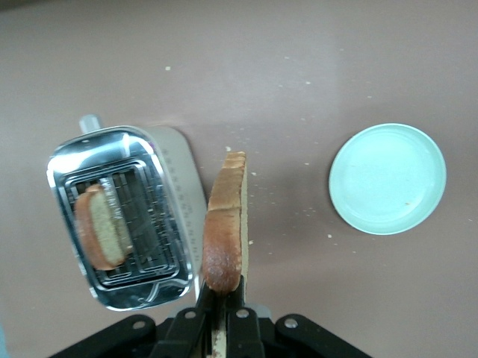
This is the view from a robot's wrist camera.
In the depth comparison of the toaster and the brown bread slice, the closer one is the brown bread slice.
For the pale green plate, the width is 203 mm.
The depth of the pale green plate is 519 mm.
